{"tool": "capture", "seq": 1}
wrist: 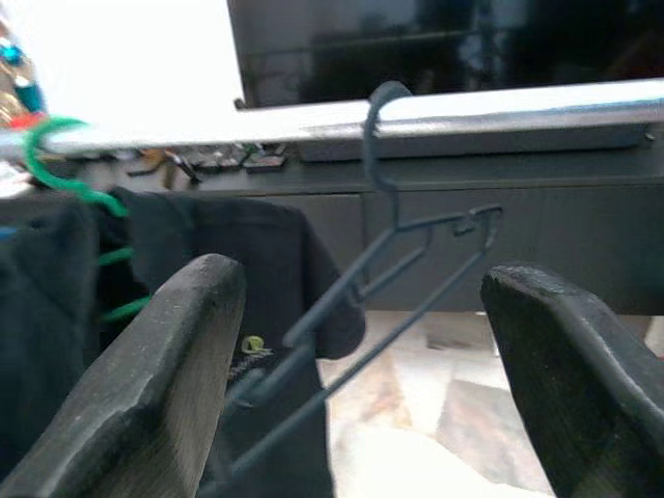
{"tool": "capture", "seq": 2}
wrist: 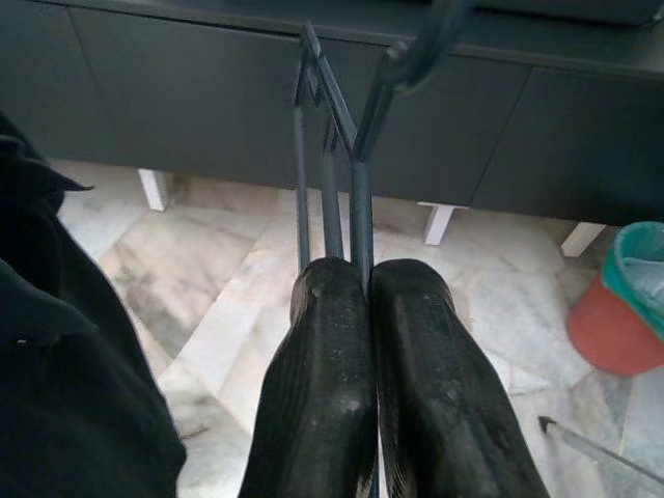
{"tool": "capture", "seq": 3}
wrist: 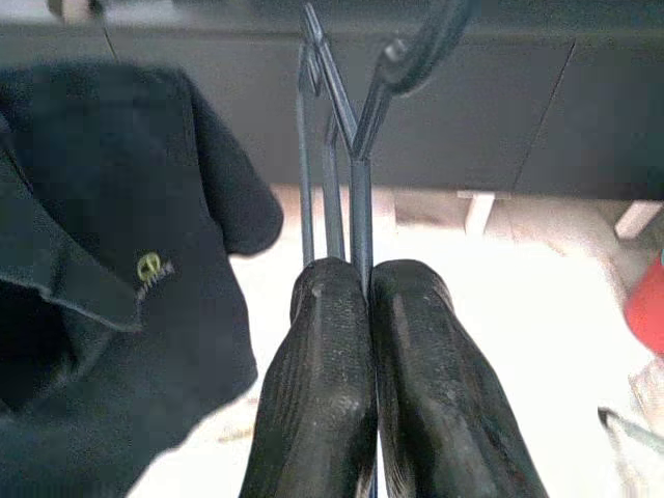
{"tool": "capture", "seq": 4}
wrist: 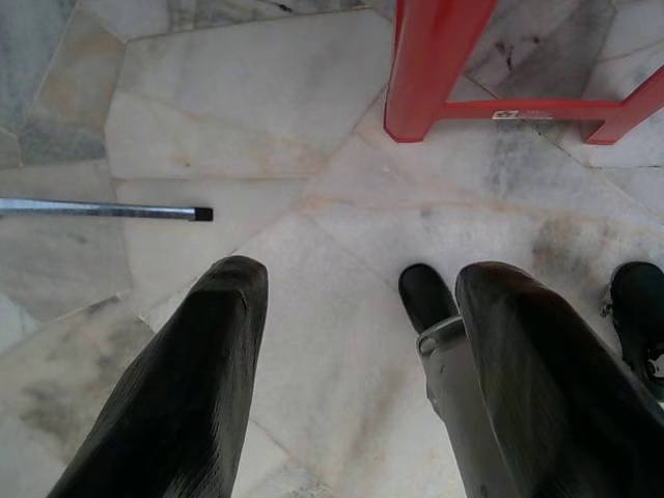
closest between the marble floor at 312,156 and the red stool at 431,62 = The red stool.
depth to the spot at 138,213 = 60 cm.
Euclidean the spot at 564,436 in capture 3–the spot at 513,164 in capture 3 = 52 cm.
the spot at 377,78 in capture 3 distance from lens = 8 cm.
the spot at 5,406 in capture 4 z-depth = 76 cm.
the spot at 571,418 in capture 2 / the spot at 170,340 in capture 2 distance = 84 cm.
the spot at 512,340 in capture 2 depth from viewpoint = 96 cm.
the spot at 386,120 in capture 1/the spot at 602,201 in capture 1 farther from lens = The spot at 602,201 in capture 1.
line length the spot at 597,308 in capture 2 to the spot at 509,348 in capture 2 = 19 cm.
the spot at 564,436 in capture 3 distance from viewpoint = 79 cm.
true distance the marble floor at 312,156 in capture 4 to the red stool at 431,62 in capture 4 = 30 cm.
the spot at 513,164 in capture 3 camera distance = 83 cm.
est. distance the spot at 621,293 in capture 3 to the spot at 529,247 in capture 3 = 22 cm.
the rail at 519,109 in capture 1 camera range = 24 cm.
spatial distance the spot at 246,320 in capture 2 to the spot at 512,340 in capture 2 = 60 cm.
